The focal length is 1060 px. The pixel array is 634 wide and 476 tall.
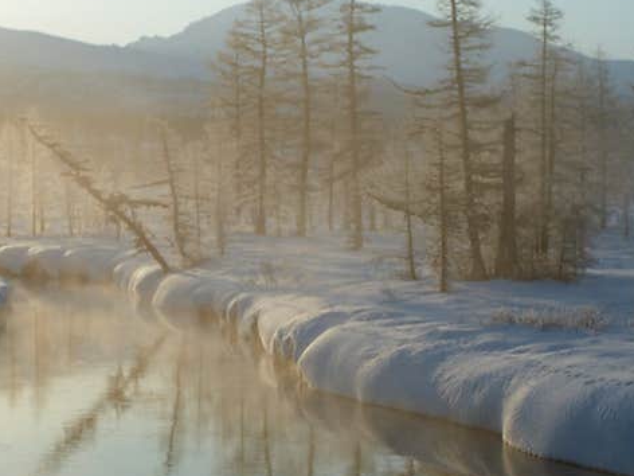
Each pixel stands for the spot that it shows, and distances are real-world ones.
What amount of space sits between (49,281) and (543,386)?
126 feet

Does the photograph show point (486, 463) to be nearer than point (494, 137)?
Yes

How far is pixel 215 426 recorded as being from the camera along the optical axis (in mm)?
21955

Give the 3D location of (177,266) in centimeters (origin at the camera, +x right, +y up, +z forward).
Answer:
(-627, -131, 4759)

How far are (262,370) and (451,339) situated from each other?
6.24 metres

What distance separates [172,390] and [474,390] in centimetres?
833

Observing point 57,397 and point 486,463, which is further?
point 57,397

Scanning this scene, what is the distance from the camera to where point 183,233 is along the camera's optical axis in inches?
1920

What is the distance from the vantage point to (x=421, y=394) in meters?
22.0

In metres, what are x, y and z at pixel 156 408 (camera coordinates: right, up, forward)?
(-3.65, -3.86, 23.83)

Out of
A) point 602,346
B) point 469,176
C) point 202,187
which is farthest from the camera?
point 202,187

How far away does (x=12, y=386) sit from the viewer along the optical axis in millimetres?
25880

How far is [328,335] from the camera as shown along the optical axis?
26.6 m

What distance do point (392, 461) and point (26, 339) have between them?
1796 cm

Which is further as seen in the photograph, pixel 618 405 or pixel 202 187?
pixel 202 187

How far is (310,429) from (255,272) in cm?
2105

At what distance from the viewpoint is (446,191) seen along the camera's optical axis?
116 ft

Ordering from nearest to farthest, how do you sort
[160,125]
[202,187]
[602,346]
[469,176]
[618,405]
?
[618,405], [602,346], [469,176], [160,125], [202,187]

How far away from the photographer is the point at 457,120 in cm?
3951

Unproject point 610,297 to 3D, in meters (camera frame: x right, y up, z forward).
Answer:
(8.79, -1.81, 32.25)

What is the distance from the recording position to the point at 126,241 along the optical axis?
64.1 m

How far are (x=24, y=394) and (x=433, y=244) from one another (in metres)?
15.0

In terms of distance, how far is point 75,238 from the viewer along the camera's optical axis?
225 ft
